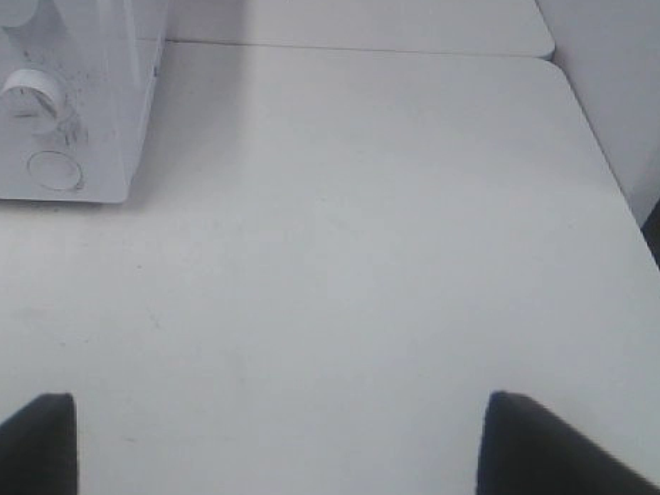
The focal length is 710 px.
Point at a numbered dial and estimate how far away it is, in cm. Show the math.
Pixel: (33, 94)
Endpoints: (9, 113), (62, 86)
Size in the image = √((62 - 9)² + (113 - 86)²) = 59 px
True size ≈ 3.6 cm
Distance = focal length · true size / size in the image = 710 · 3.6 / 59 = 43.3 cm
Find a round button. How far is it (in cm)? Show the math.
Pixel: (51, 169)
Endpoints: (29, 170), (81, 170)
Size in the image = 81 - 29 = 52 px
True size ≈ 3.6 cm
Distance = focal length · true size / size in the image = 710 · 3.6 / 52 = 49.2 cm
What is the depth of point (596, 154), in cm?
61.6
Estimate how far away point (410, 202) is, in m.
0.560
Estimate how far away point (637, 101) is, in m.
0.571
